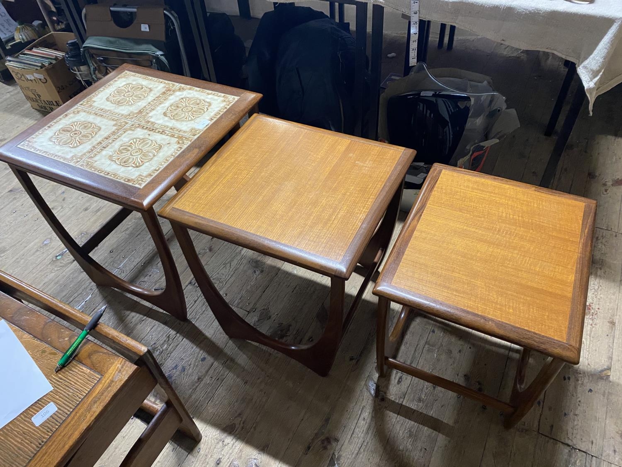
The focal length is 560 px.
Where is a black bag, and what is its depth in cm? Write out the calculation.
Pixel: (304, 68)
Opposite edges: (272, 11), (342, 132)
Span in the image = √((342 − 272)² + (132 − 11)²) = 140 px
True span ≈ 43.8 cm
Distance = focal length × true span ÷ span in the image = 560 × 43.8 ÷ 140 = 175.2 cm
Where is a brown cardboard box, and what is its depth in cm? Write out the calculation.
Pixel: (48, 77)
Opposite edges: (42, 109), (58, 32)
Span in the image = √((58 − 42)² + (109 − 32)²) = 79 px
True span ≈ 30.1 cm
Distance = focal length × true span ÷ span in the image = 560 × 30.1 ÷ 79 = 213.4 cm
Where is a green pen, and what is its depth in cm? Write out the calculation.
Pixel: (79, 340)
Opposite edges: (54, 372), (105, 305)
Span in the image = √((105 − 54)² + (372 − 305)²) = 84 px
True span ≈ 13.6 cm
Distance = focal length × true span ÷ span in the image = 560 × 13.6 ÷ 84 = 90.7 cm
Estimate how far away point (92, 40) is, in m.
1.85
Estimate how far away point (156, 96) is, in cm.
136.3
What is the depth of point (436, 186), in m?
1.12
